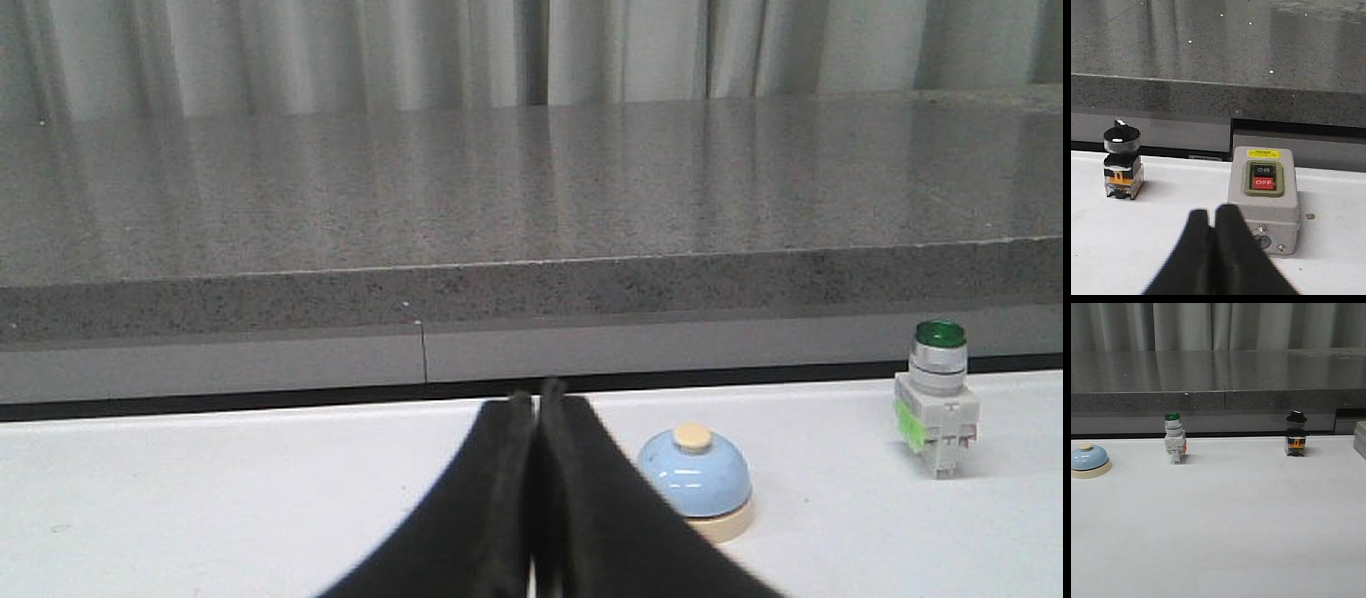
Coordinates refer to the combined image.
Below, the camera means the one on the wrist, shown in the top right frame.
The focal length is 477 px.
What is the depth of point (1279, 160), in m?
0.435
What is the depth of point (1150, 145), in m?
0.556
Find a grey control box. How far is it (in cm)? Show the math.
Position in the image: (1263, 210)
Edges: (1228, 200), (1299, 200)
Size in the image = 1299 - 1228 = 71 px
Real size ~ 5.6 cm
Depth = focal length * real size / size in the image = 477 * 5.6 / 71 = 37.6 cm
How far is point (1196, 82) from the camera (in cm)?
49.9
